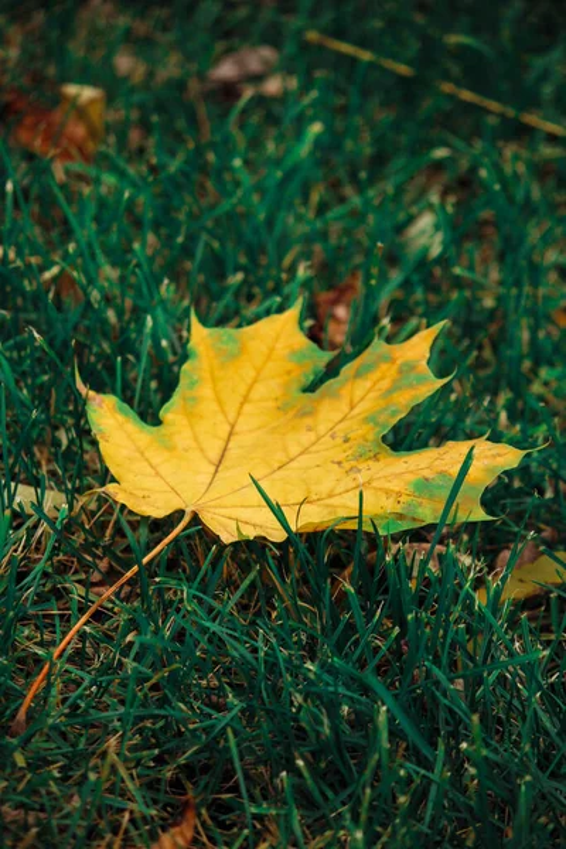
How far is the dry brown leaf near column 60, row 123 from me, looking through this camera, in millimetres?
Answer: 764 millimetres
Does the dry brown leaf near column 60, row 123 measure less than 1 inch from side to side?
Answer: no
